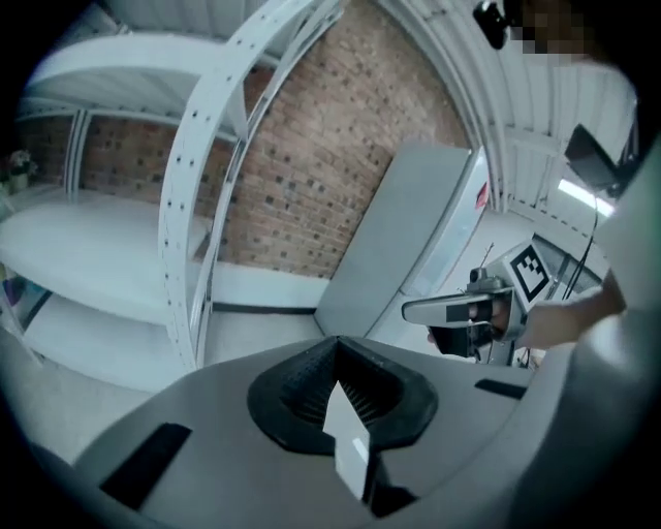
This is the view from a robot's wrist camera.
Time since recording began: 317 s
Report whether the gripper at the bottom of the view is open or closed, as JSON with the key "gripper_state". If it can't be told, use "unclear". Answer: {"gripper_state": "unclear"}
Tell me the distance from the viewpoint to the brick wall at x=300, y=177. Answer in cm. Use a full sentence. Answer: In camera coordinates, the brick wall at x=300, y=177 has a depth of 81.6 cm.
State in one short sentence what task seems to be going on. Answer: A person is holding a handheld device with a marker on it, but the exact task isn't clear.
Distance of the metal shelf rack at x=197, y=207 from camera < 120 cm? Reply YES or NO. Answer: YES
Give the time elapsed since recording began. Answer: 317 seconds
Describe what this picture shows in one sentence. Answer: A fisheye view of a room with white metal shelving, a brick-patterned wall and a tall grey cabinet-like object, with a person's hand holding a device with a black-and-white square marker on the right.
distance from camera to the surface at x=461, y=158? Answer in cm. Use a full sentence. Answer: In camera coordinates, the surface at x=461, y=158 has a depth of 55.9 cm.
